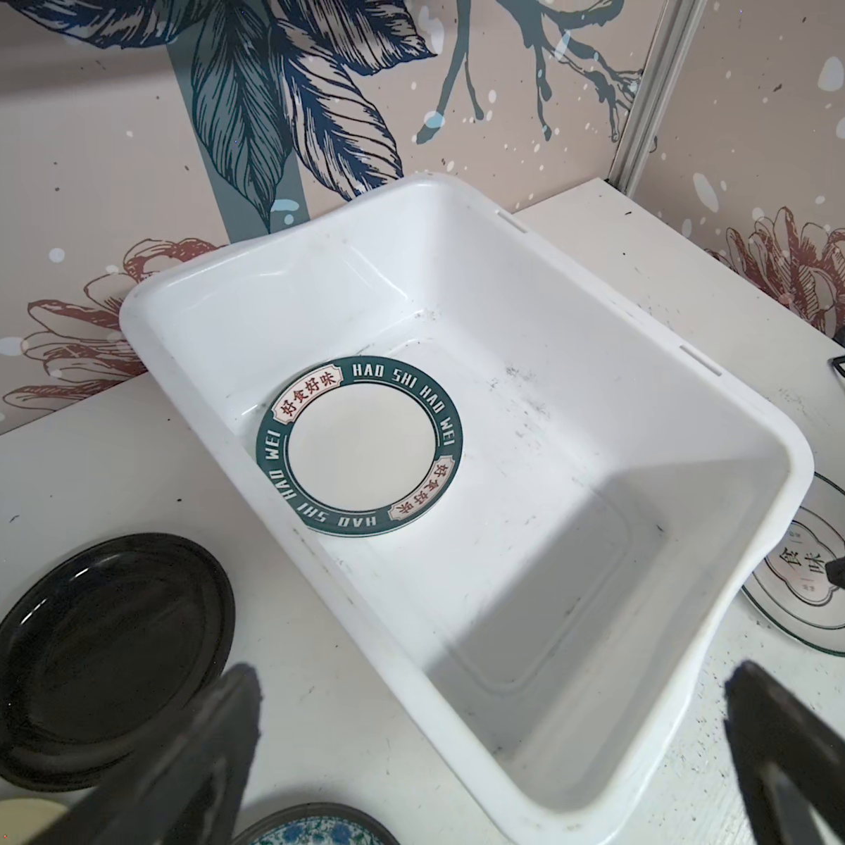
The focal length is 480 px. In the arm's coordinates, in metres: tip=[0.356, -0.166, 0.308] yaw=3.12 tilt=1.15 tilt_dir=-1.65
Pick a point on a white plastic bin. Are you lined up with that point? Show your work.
White plastic bin: at (529, 614)
Where the gripper would land if lowered straight down: (444, 761)
Error right in the image ≈ 0.071 m
Error up in the image ≈ 0.106 m
Image right, in the arm's axes = (cos(yaw), sin(yaw)) = (cos(3.12), sin(3.12)) = (-1.000, 0.022)
Image up, in the arm's axes = (-sin(yaw), cos(yaw)) = (-0.022, -1.000)
Move = error right * image right + error up * image up = 0.071 * (-1.000, 0.022) + 0.106 * (-0.022, -1.000) = (-0.073, -0.104) m
Target = tip + move = (0.356, -0.166) + (-0.073, -0.104) = (0.283, -0.270) m
Length of the move = sqrt((-0.073)^2 + (-0.104)^2) = 0.127 m
Lined up (within 0.02 m)? 0.127 >= 0.02, so no
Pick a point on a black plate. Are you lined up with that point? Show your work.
Black plate: at (102, 653)
Where the gripper would land if lowered straight down: (444, 761)
Error right in the image ≈ -0.236 m
Error up in the image ≈ 0.068 m
Image right, in the arm's axes = (cos(yaw), sin(yaw)) = (cos(3.12), sin(3.12)) = (-1.000, 0.022)
Image up, in the arm's axes = (-sin(yaw), cos(yaw)) = (-0.022, -1.000)
Move = error right * image right + error up * image up = -0.236 * (-1.000, 0.022) + 0.068 * (-0.022, -1.000) = (0.235, -0.073) m
Target = tip + move = (0.356, -0.166) + (0.235, -0.073) = (0.591, -0.239) m
Length of the move = sqrt(0.235^2 + (-0.073)^2) = 0.246 m
Lined up (within 0.02 m)? 0.246 >= 0.02, so no
